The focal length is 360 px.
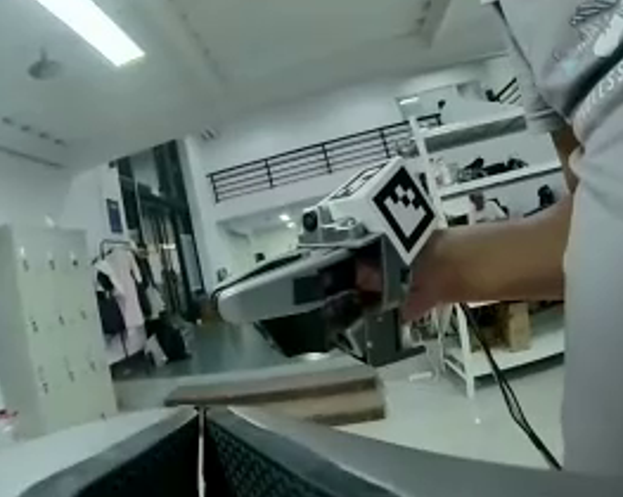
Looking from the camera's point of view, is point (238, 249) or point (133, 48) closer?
point (133, 48)

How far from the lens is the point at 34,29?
1.522 metres

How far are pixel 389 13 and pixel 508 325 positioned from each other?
2.570 m

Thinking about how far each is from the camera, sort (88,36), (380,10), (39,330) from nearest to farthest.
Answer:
(88,36)
(39,330)
(380,10)

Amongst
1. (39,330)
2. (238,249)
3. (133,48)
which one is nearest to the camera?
(133,48)

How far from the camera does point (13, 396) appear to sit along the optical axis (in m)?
1.907

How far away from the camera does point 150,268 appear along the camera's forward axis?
402.7cm

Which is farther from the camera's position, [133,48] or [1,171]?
[1,171]

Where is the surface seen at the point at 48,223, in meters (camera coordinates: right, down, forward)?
(-2.118, -0.195, 2.369)

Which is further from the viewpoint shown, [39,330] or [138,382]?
[138,382]

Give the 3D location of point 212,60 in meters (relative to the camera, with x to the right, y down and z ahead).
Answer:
(-0.747, -1.563, 2.630)

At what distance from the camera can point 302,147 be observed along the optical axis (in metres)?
4.492

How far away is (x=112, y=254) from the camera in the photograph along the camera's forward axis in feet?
11.233

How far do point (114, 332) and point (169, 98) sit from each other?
8.160ft

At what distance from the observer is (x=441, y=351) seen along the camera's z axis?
302.4 cm

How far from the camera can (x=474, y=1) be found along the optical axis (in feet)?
8.897

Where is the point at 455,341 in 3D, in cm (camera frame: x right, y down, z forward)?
(122.8, 77.3, 303.9)

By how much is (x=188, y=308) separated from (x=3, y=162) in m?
2.817

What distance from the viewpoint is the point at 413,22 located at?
9.550 ft

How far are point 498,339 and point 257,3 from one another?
120.83 inches

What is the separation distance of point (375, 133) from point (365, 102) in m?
0.420

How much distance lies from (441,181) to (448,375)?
1.537 metres

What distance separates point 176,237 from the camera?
4.357 m
